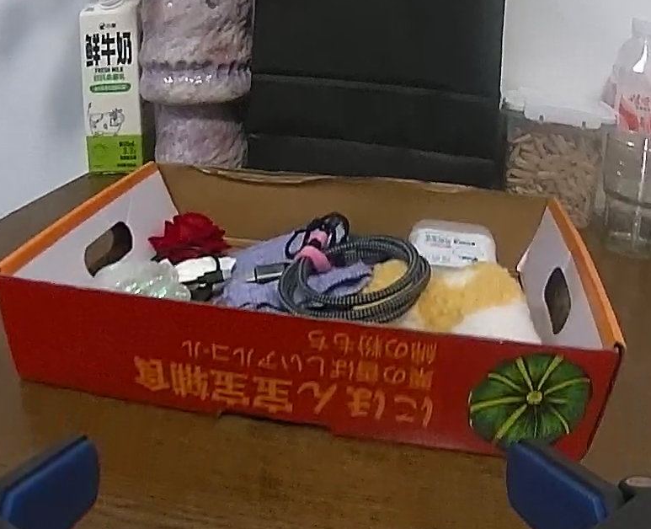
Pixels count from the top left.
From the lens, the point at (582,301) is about 33.2cm away.
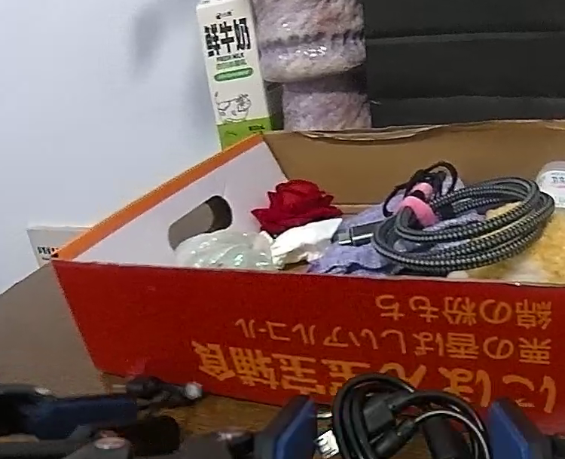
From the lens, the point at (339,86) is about 59.3cm away.
